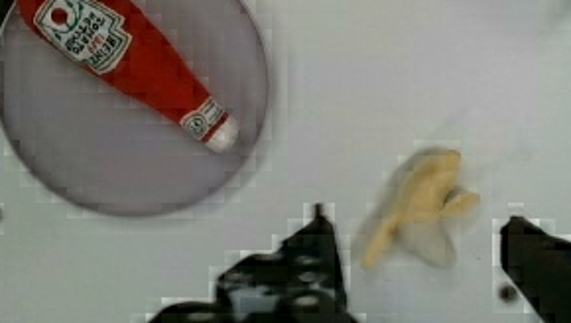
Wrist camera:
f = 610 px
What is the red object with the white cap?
A Heinz ketchup bottle
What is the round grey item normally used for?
It looks like a plate, which is normally used for holding or serving food.
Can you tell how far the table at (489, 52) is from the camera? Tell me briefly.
From the lens, the table at (489, 52) is about 56.1 cm away.
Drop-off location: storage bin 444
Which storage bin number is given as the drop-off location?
Bin 444
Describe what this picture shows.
A red Heinz ketchup bottle lies on a round grey plate on a white surface, with a crumpled yellowish object nearby and black gripper parts at the edges.
